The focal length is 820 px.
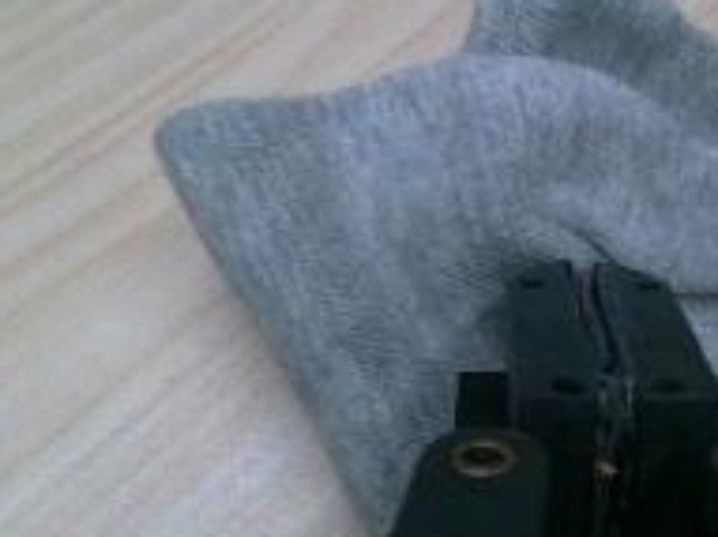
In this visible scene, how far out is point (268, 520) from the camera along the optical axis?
112 millimetres

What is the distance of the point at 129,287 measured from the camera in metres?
0.134

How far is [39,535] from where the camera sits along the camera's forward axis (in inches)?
4.57

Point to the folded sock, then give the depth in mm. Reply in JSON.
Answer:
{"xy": [528, 163], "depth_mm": 106}

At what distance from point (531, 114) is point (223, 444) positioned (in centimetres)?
6.2

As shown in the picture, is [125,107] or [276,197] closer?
[276,197]

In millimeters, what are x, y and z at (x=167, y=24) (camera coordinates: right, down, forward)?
(-35, -46, 163)

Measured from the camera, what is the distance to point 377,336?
3.92 inches

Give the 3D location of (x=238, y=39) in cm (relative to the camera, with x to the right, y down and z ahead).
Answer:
(-2.1, -4.3, 15.9)

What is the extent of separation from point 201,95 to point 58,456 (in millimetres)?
66

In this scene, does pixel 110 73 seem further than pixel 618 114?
Yes

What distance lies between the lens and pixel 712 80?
0.389ft

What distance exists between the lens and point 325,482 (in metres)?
0.113

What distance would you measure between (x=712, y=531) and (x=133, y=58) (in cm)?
13.4

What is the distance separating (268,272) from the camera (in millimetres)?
104

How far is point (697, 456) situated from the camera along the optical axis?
0.224 feet

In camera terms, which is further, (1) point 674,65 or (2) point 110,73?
(2) point 110,73
